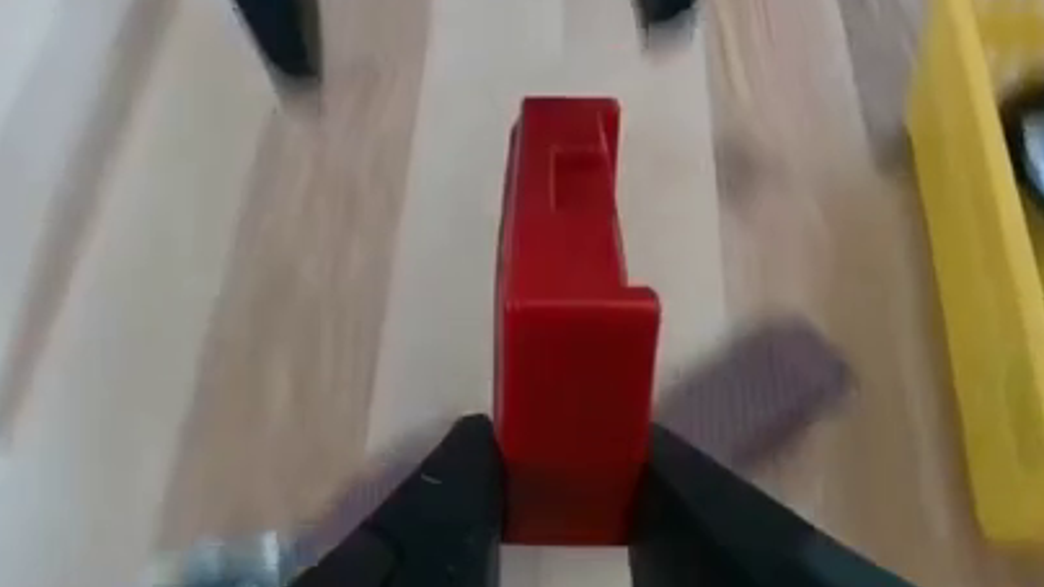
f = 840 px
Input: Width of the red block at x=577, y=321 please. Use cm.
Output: That'd be about 1.6 centimetres.
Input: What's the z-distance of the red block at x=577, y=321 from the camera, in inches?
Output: It's about 3.2 inches away.
